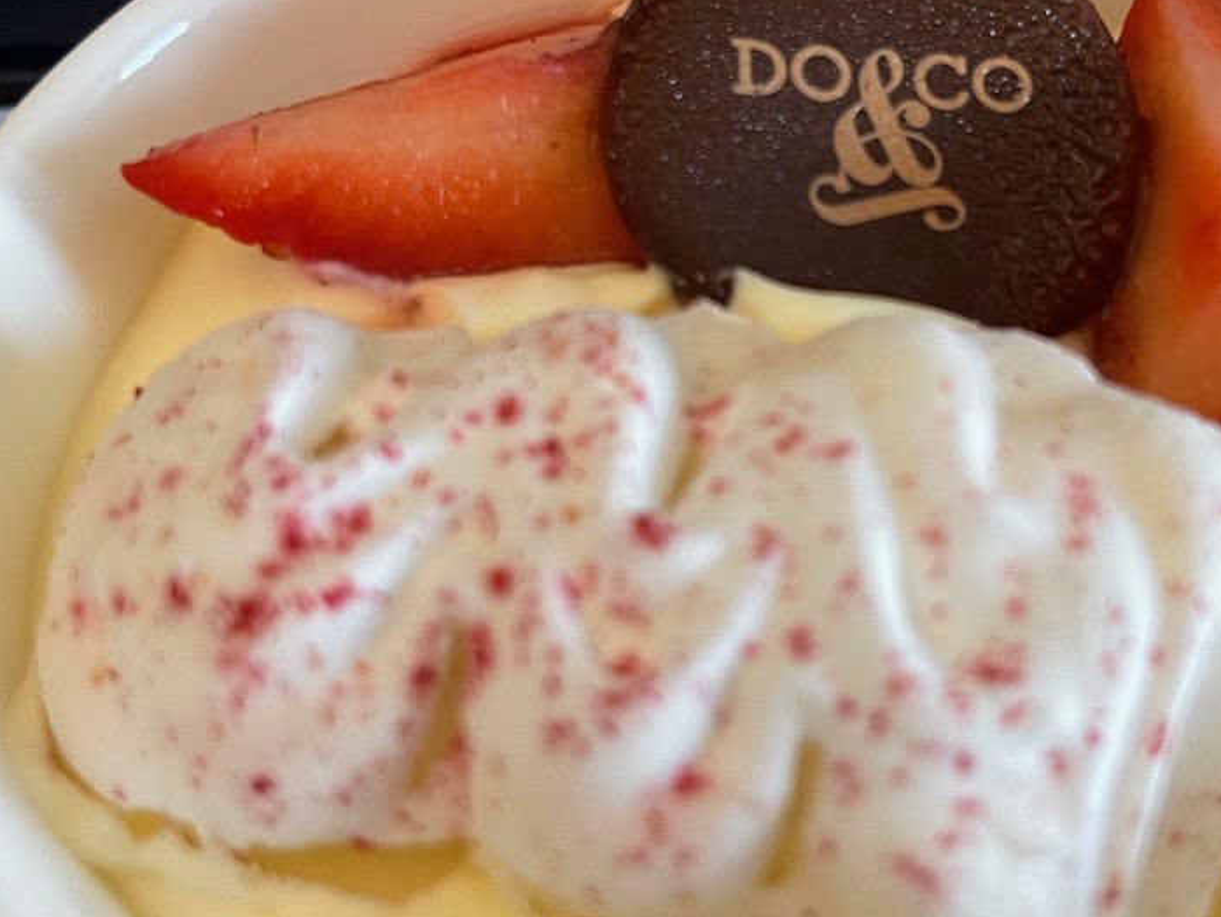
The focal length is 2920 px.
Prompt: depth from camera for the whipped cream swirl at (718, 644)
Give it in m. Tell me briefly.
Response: The depth is 0.146 m.

